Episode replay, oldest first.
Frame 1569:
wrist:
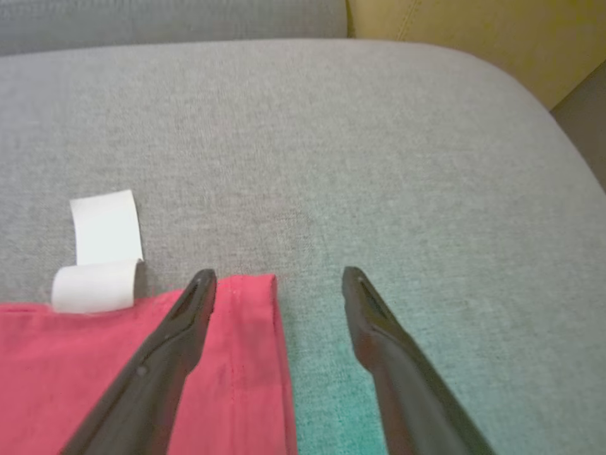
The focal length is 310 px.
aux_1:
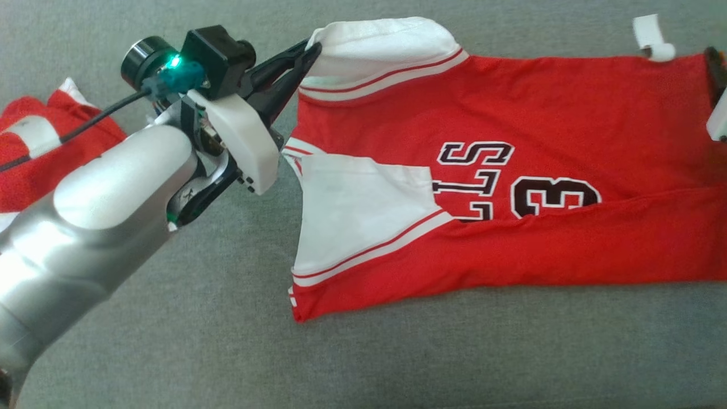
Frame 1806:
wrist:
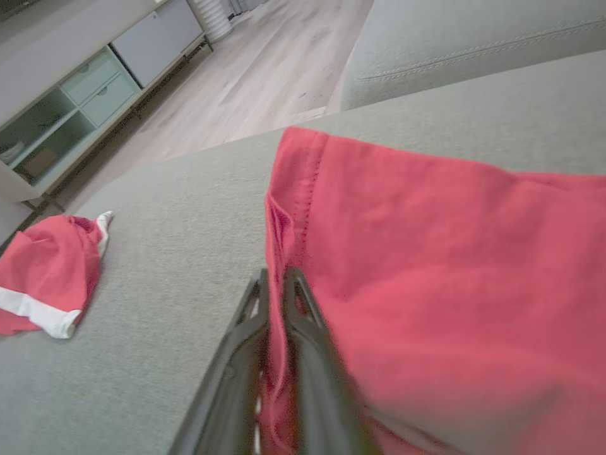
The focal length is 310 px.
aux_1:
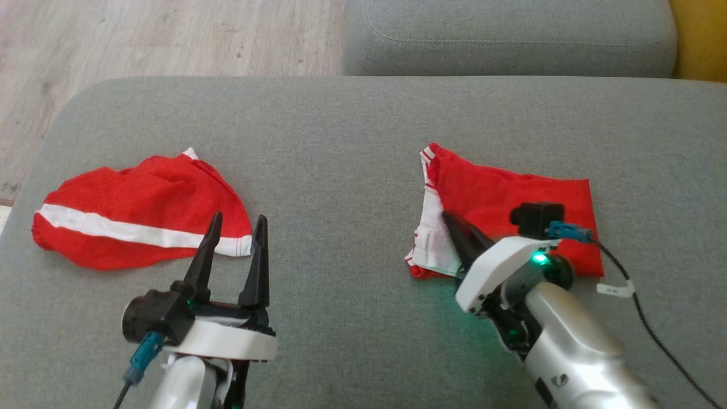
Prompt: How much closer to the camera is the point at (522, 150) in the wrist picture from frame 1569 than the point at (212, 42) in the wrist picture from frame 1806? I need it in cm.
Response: 270.9 centimeters

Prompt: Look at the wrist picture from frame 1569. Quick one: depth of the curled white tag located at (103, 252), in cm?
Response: Approximately 12.0 centimeters

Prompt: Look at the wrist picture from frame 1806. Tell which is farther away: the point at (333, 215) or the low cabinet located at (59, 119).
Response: The low cabinet located at (59, 119)

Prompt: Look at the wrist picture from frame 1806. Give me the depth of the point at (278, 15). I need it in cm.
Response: Approximately 259.2 centimeters

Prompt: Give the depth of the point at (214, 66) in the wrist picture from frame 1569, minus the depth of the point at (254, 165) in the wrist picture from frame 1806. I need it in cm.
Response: -11.4 centimeters

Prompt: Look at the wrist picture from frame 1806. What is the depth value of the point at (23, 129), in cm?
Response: Approximately 168.0 centimeters

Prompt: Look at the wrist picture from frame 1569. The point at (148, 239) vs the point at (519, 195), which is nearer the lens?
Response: The point at (148, 239)

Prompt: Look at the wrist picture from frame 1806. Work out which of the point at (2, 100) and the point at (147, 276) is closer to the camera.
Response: The point at (147, 276)

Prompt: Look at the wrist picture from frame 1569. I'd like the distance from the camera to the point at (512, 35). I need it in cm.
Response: Approximately 33.1 centimeters

